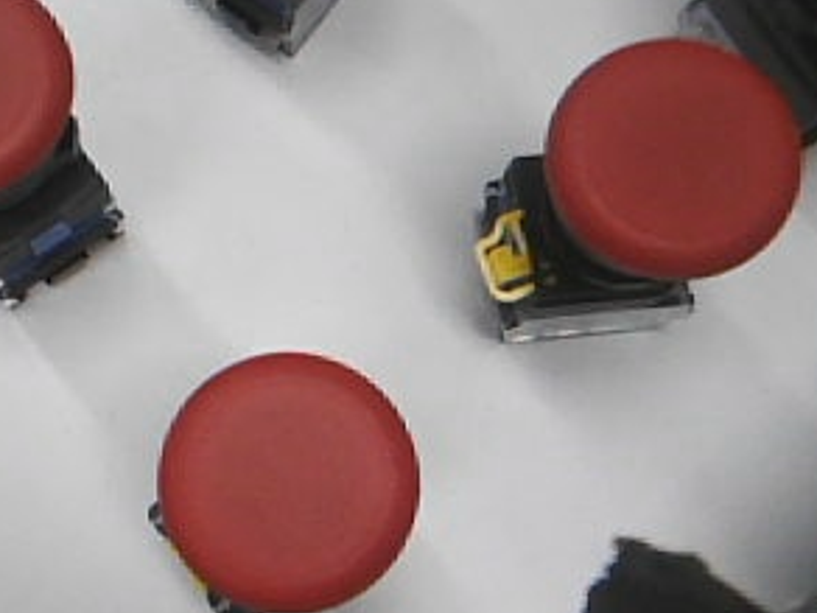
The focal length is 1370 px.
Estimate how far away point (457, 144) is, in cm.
28.8
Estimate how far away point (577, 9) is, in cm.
29.4
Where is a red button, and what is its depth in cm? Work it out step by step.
Location: (292, 466)
Edge pixels: (158, 482), (418, 482)
Apparent size = 418 - 158 = 260 px
Actual size ≈ 3.8 cm
Depth = focal length * actual size / apparent size = 1370 * 3.8 / 260 = 20.0 cm
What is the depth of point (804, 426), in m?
0.274
